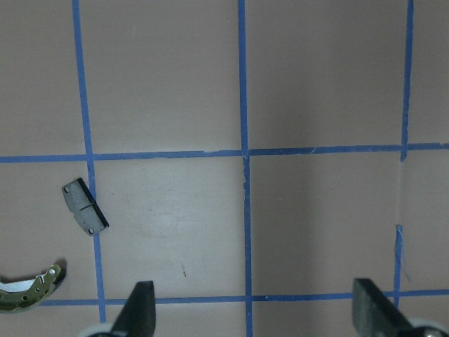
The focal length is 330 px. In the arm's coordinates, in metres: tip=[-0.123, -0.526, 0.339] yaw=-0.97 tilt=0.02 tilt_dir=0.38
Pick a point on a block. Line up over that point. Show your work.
Block: pixel (85, 217)
Going straight down, the gripper lands at: (235, 185)
Gap right in the picture ~ -0.234 m
Gap up in the picture ~ -0.044 m
Picture right, in the arm's axes = (cos(yaw), sin(yaw)) = (cos(-0.97), sin(-0.97)) = (0.565, -0.825)
Picture up, in the arm's axes = (-sin(yaw), cos(yaw)) = (0.825, 0.565)
Move = gap right * picture right + gap up * picture up = -0.234 * (0.565, -0.825) + (-0.044) * (0.825, 0.565) = (-0.169, 0.168) m
Goal = tip + move = (-0.123, -0.526) + (-0.169, 0.168) = (-0.292, -0.358) m
Distance to move = sqrt((-0.169)**2 + 0.168**2) = 0.238 m
Lined up already (within 0.02 m)? 0.238 >= 0.02, so no
